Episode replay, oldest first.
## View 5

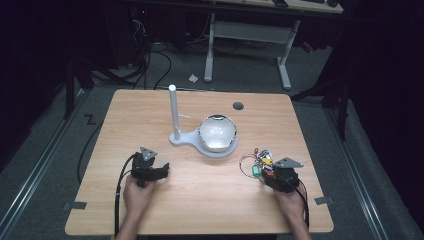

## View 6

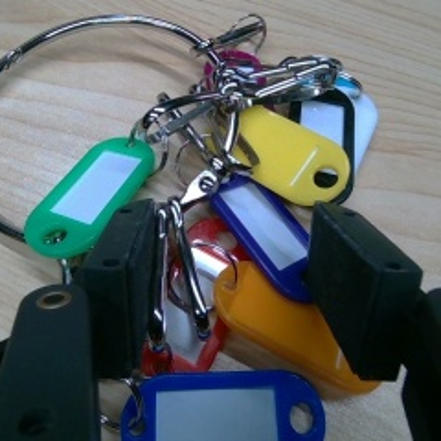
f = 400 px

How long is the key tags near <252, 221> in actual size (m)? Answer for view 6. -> 0.032
